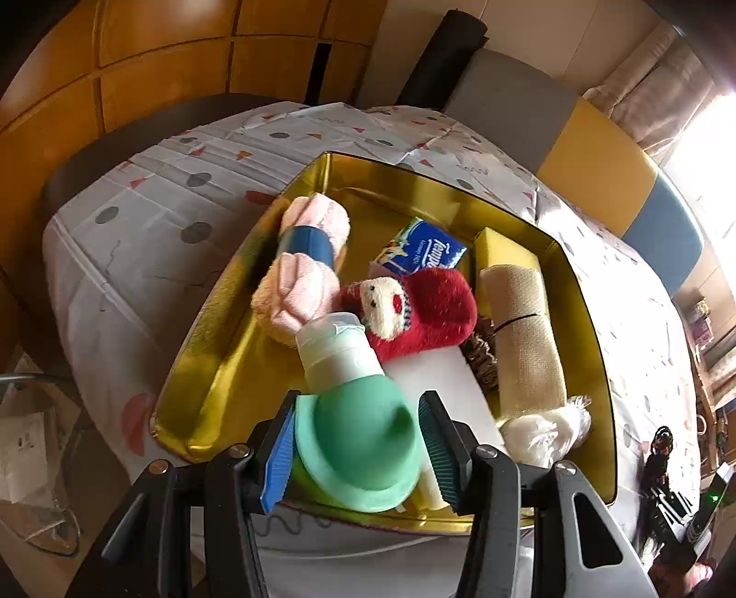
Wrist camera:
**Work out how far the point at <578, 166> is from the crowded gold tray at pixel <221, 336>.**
~1035mm.

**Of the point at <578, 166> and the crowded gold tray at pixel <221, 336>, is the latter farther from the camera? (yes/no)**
No.

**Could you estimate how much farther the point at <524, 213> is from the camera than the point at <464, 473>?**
~324mm.

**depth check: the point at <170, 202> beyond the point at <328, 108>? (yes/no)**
No.

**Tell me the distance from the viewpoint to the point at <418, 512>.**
~129mm.

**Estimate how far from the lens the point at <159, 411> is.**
~88mm.

